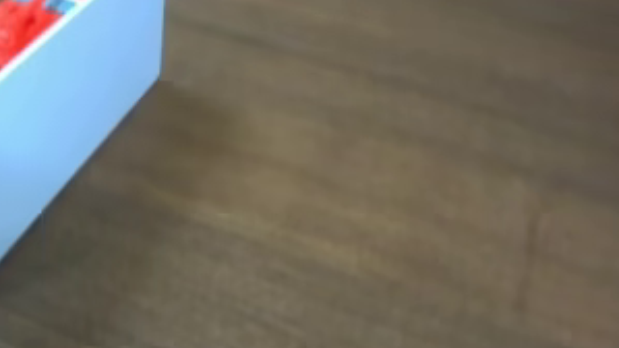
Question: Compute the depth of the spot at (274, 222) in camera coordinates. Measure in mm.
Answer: Around 326 mm.

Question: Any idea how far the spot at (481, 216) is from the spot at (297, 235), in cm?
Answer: Around 9.7 cm.

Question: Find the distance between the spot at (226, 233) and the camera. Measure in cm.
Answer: Around 31.6 cm.

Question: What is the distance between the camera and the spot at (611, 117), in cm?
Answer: Around 44.2 cm.

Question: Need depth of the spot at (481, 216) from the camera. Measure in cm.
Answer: Around 35.9 cm.

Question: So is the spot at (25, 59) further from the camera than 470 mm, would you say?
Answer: No.

